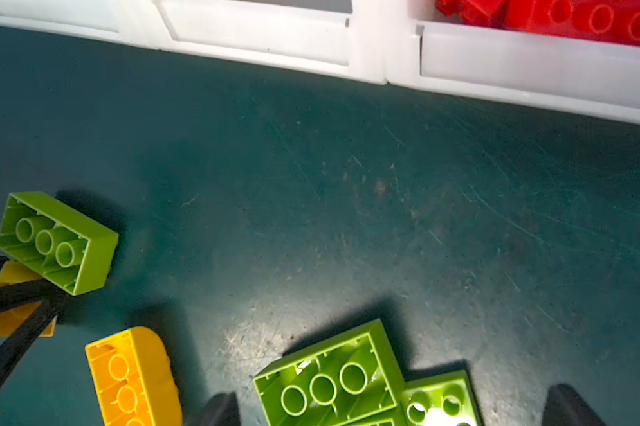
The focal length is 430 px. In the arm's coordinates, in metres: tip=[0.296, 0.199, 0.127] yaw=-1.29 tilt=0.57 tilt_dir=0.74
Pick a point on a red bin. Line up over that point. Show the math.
Red bin: pixel (550, 69)
Going straight down, the gripper lands at: (437, 291)
Error right in the picture ~ 0.047 m
Error up in the picture ~ 0.085 m
Picture right, in the arm's axes = (cos(yaw), sin(yaw)) = (cos(-1.29), sin(-1.29)) = (0.277, -0.961)
Picture up, in the arm's axes = (-sin(yaw), cos(yaw)) = (0.961, 0.277)
Move = error right * picture right + error up * picture up = 0.047 * (0.277, -0.961) + 0.085 * (0.961, 0.277) = (0.095, -0.022) m
Target = tip + move = (0.296, 0.199) + (0.095, -0.022) = (0.391, 0.177) m
Distance to move = sqrt(0.095**2 + (-0.022)**2) = 0.098 m
Lined up before the move (within 0.02 m)? 0.098 >= 0.02, so no
